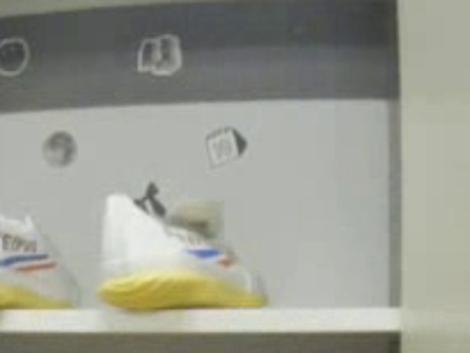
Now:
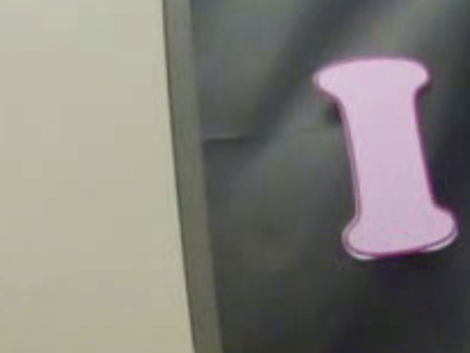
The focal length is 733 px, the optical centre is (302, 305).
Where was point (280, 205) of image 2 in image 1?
out of view
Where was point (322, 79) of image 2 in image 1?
out of view
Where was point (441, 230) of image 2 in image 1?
out of view
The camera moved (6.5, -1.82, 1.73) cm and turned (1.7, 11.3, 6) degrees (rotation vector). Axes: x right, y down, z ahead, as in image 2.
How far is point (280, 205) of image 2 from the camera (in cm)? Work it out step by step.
Match in image 1: out of view, so can't triangulate
Depth ≈ 95.4 cm
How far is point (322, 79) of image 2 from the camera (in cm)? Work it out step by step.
Match in image 1: out of view, so can't triangulate
Depth ≈ 94.9 cm
